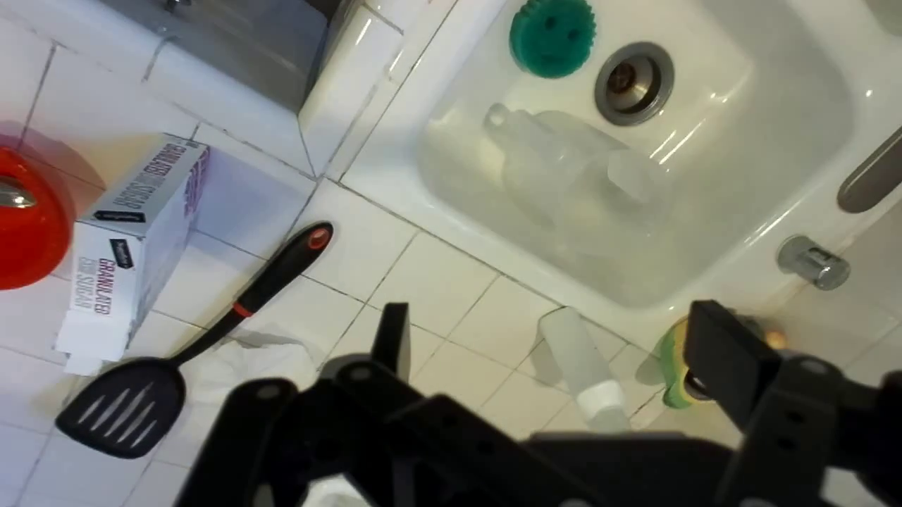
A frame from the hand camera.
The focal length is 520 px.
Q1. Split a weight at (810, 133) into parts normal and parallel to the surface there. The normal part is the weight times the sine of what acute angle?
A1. 13°

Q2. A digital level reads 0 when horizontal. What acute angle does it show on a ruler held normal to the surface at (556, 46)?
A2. 89°

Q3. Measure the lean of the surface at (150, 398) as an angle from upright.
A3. 73°

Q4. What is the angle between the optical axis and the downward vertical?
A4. 33°

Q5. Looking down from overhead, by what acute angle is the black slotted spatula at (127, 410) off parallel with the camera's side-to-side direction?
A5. 38°

